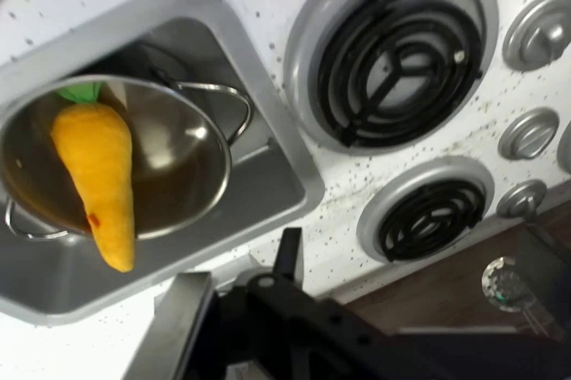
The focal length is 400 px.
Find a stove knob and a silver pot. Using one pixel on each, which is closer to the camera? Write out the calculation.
Stove knob: pixel (530, 133), depth ≈ 31.6 cm
Silver pot: pixel (181, 152), depth ≈ 26.9 cm
Depths: 26.9 < 31.6
Closer to the camera: silver pot
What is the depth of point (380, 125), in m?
0.260
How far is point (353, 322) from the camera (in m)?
0.088
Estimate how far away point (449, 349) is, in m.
0.088
